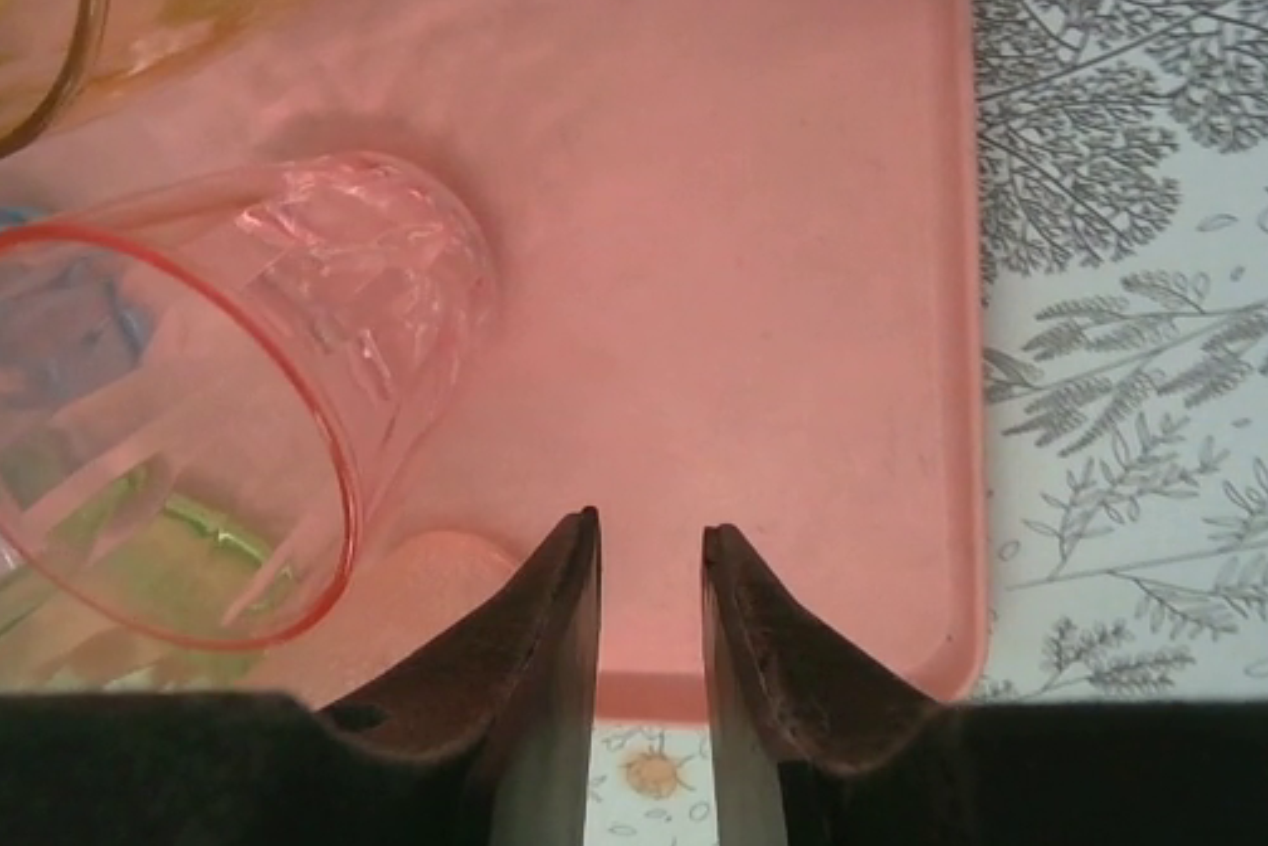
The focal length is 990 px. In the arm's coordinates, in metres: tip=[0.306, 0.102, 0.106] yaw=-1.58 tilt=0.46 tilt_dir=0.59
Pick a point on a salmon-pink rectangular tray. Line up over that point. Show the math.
Salmon-pink rectangular tray: at (670, 39)
Spot straight below the gripper: (762, 317)
Gap right in the image ≈ -0.022 m
Gap up in the image ≈ 0.059 m
Image right, in the arm's axes = (cos(yaw), sin(yaw)) = (cos(-1.58), sin(-1.58)) = (-0.009, -1.000)
Image up, in the arm's axes = (-sin(yaw), cos(yaw)) = (1.000, -0.009)
Move = gap right * image right + gap up * image up = -0.022 * (-0.009, -1.000) + 0.059 * (1.000, -0.009) = (0.059, 0.021) m
New position = tip + move = (0.306, 0.102) + (0.059, 0.021) = (0.365, 0.123) m
Distance to move = sqrt(0.059^2 + 0.021^2) = 0.063 m
Lined up already (within 0.02 m)? 0.063 >= 0.02, so no
